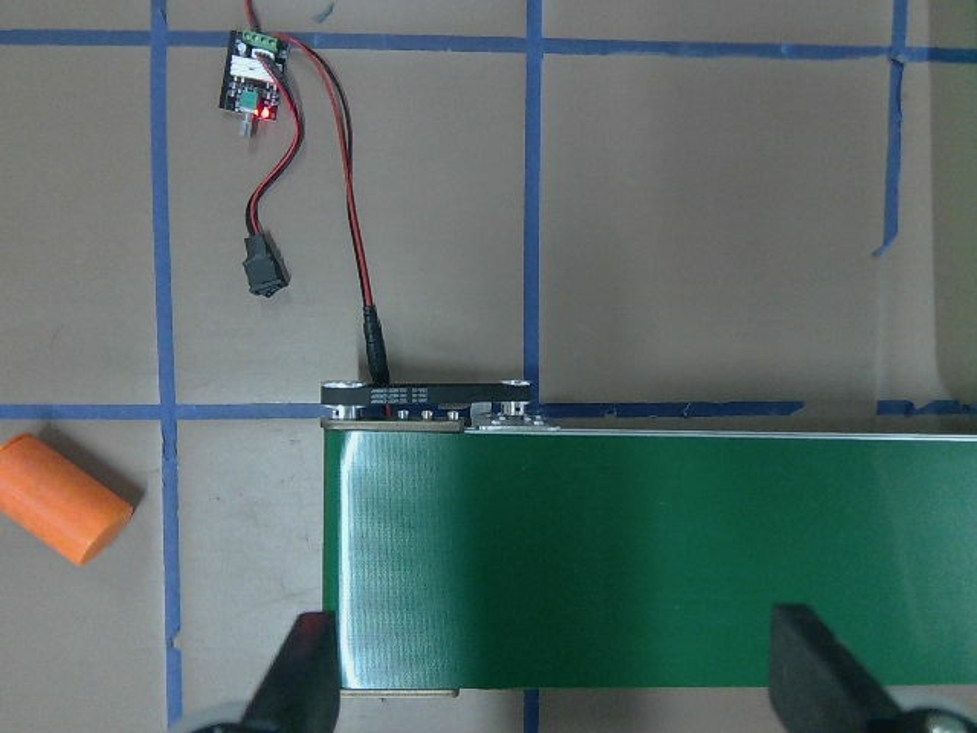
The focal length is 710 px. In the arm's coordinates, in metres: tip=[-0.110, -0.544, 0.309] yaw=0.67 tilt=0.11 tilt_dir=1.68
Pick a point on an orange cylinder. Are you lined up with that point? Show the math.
Orange cylinder: pixel (49, 495)
Going straight down, the gripper lands at: (492, 463)
Error right in the image ≈ -0.266 m
Error up in the image ≈ -0.018 m
Image right, in the arm's axes = (cos(yaw), sin(yaw)) = (cos(0.67), sin(0.67)) = (0.784, 0.621)
Image up, in the arm's axes = (-sin(yaw), cos(yaw)) = (-0.621, 0.784)
Move = error right × image right + error up × image up = -0.266 × (0.784, 0.621) + (-0.018) × (-0.621, 0.784) = (-0.197, -0.179) m
Target = tip + move = (-0.110, -0.544) + (-0.197, -0.179) = (-0.307, -0.723) m
Length of the move = √((-0.197)² + (-0.179)²) = 0.266 m
Lined up (within 0.02 m)? 0.266 ≥ 0.02, so no
